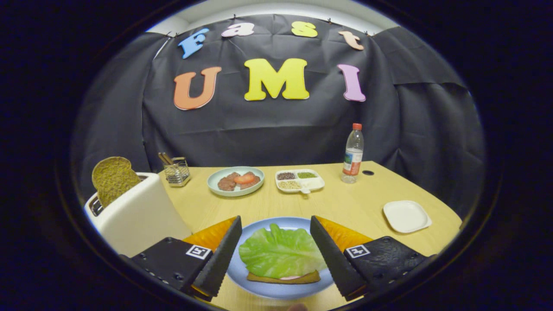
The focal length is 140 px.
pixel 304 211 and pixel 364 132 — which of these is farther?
pixel 364 132

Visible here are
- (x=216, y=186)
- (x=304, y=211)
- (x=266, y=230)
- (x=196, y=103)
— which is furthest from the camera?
(x=196, y=103)

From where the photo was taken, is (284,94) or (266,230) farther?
(284,94)

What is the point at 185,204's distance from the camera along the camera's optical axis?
323 millimetres

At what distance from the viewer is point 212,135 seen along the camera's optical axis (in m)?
0.694

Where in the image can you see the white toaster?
[138,216]

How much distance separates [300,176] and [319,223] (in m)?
0.378

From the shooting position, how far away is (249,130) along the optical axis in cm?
71.4

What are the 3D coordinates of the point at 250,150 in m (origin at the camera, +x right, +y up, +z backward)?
(-0.164, 0.049, -0.744)

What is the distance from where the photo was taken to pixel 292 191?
0.404 metres

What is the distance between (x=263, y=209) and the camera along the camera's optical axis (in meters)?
0.330

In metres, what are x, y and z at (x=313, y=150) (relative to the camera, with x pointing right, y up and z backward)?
(0.189, 0.049, -0.785)

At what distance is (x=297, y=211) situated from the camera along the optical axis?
32.0 cm

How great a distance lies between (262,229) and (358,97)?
0.920 meters

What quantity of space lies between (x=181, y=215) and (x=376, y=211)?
0.521 m

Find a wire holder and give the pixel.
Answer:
(176, 172)

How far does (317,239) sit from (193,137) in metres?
0.815

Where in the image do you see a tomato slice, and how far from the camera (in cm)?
(248,179), 46.4 cm

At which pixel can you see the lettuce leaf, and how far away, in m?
[281,255], 0.159 m

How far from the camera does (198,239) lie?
78 mm

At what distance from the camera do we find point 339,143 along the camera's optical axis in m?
0.791

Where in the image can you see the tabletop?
[346,203]

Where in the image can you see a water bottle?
(353, 154)
